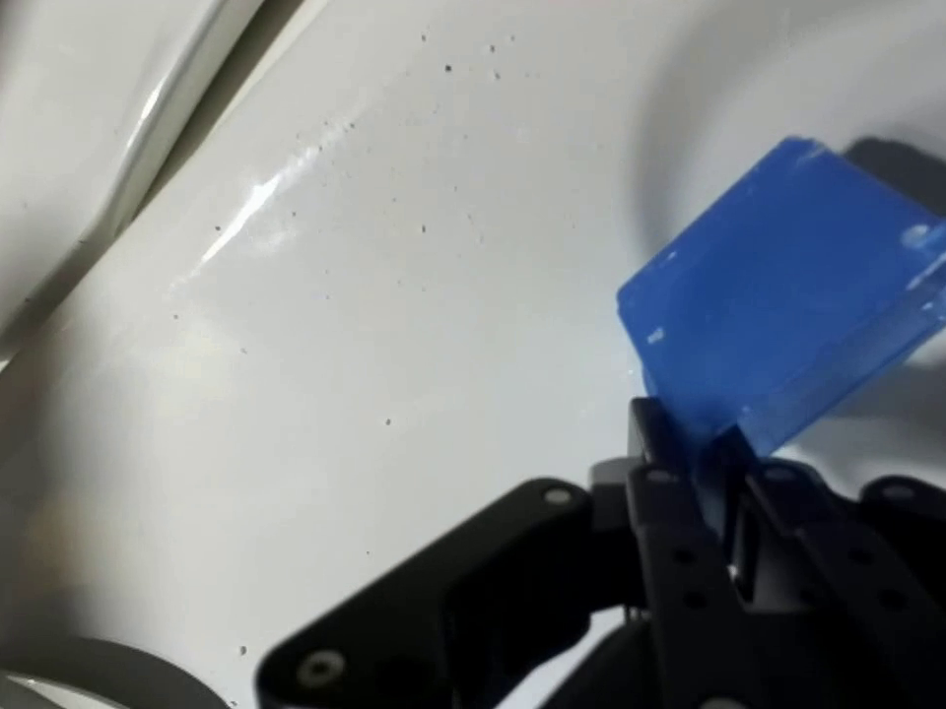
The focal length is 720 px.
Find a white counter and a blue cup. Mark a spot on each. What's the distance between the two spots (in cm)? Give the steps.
White counter: at (389, 324), depth ≈ 21.9 cm
Blue cup: at (785, 286), depth ≈ 15.3 cm
Gap across the image ≈ 9.9 cm
Depth gap = 21.9 - 15.3 = 6.6 cm
Total distance = sqrt(gap across the image^2 + depth gap^2) = sqrt(9.9^2 + 6.6^2) = 11.9 cm
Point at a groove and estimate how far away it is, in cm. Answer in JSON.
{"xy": [203, 112], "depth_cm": 22.5}
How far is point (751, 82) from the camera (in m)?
0.188
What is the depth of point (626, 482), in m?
0.127
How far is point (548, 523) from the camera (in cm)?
11.2
